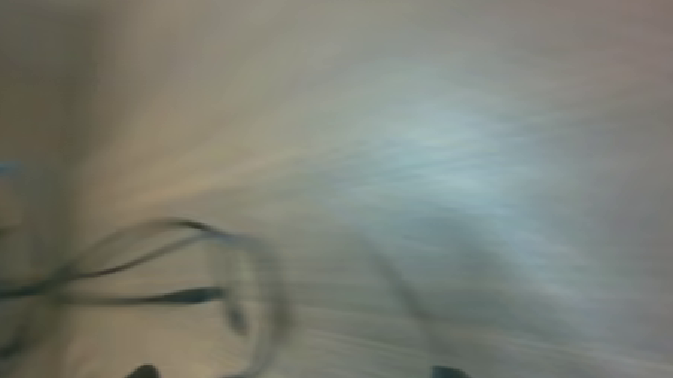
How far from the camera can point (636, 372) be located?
0.150 m

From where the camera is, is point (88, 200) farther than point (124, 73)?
Yes

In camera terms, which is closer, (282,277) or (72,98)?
(282,277)

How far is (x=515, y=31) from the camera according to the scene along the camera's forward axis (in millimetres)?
196

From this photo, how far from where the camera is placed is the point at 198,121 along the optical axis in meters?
0.421

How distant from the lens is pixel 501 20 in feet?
0.661

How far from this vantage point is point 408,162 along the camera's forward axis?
230 millimetres

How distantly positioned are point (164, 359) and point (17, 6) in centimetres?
69.8

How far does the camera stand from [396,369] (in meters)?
0.220

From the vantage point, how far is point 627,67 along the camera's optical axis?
6.43 inches

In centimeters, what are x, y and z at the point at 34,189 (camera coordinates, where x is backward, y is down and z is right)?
(-77.5, 0.1, -50.7)

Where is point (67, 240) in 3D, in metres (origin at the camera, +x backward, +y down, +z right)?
(-0.796, 0.088, -0.464)

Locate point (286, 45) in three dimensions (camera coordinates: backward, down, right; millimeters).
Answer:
(-322, -95, -34)

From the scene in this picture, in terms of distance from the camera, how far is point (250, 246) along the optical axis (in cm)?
33.1

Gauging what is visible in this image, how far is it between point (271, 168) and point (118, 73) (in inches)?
17.26

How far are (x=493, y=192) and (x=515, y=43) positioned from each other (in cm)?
5.8

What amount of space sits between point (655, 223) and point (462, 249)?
0.227ft

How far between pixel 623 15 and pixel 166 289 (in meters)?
0.404

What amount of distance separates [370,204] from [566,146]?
0.098m

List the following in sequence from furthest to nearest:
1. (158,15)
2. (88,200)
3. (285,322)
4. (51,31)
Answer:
(51,31) → (88,200) → (158,15) → (285,322)

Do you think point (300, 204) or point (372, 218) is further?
point (300, 204)

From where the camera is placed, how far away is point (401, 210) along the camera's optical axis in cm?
23.0

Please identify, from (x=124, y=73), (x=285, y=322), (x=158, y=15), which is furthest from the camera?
(x=124, y=73)
